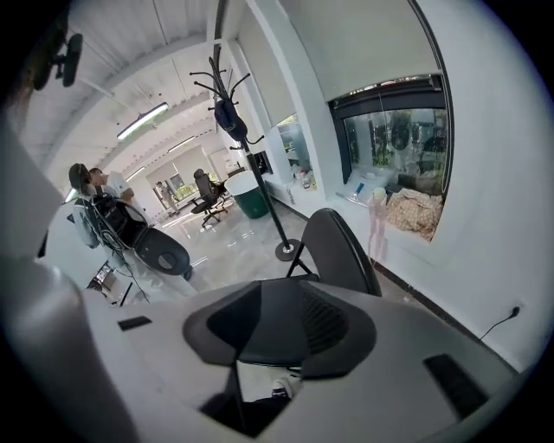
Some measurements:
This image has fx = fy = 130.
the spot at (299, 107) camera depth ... 72 cm.
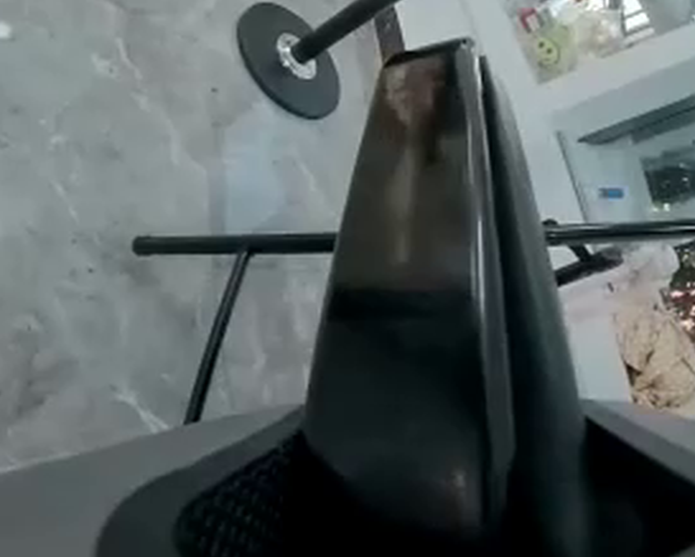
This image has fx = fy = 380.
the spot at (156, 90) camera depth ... 55 cm.
